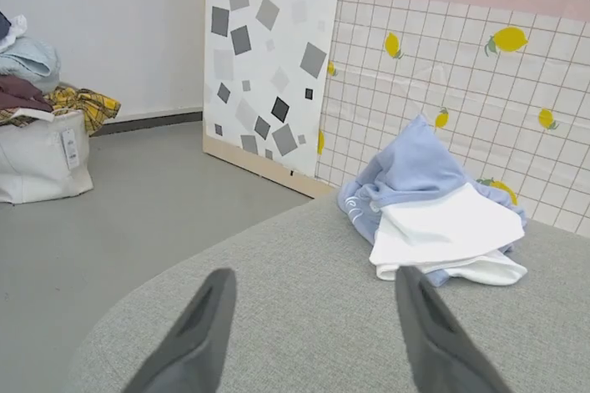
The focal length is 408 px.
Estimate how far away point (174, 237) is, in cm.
111.1
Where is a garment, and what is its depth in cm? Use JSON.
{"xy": [410, 163], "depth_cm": 36.1}
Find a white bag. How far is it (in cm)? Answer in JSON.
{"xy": [17, 159], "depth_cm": 108.7}
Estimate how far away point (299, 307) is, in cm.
33.2
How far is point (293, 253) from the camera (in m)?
0.399
